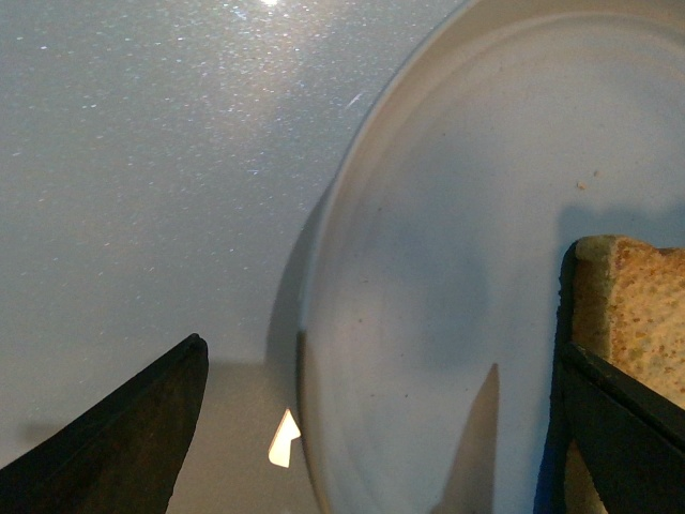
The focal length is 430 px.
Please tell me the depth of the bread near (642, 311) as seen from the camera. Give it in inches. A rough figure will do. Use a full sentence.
The range from the camera to the bread near (642, 311) is 4 in.

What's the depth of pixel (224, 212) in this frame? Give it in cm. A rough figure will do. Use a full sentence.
Pixel (224, 212) lies at roughly 11 cm from the camera.

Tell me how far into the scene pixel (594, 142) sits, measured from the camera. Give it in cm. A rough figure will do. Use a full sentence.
The z-distance from the camera to pixel (594, 142) is 13 cm.

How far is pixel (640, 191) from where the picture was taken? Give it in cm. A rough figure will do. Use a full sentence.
Along the camera's viewing axis, pixel (640, 191) is 13 cm out.

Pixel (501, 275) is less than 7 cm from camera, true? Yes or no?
no

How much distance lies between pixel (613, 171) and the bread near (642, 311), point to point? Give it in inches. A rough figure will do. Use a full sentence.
The real-world distance between pixel (613, 171) and the bread near (642, 311) is approximately 2 in.

